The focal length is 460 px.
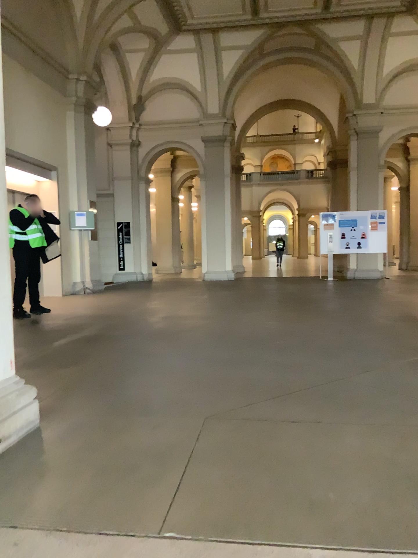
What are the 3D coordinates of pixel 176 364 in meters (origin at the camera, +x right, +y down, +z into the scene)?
(-0.24, 0.69, 3.53)

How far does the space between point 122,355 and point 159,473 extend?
2.08m

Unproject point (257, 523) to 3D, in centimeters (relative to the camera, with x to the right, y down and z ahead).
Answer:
(16, 80, 148)

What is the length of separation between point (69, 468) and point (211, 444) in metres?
0.61

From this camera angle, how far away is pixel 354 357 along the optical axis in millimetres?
3656

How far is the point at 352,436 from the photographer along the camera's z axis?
2.14 metres

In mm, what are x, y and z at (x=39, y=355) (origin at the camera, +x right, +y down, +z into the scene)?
(-1381, 673, 3785)

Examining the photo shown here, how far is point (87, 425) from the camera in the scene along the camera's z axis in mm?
2311

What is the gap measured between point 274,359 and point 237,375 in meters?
0.53

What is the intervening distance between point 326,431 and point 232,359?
1.50 metres

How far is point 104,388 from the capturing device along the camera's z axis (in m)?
2.93

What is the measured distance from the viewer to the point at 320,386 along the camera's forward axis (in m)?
2.94

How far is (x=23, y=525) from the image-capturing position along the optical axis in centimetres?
149

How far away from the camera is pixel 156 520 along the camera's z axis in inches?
59.0

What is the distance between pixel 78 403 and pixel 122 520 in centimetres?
122

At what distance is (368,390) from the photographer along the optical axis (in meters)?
2.82

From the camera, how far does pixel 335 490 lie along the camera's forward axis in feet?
5.48
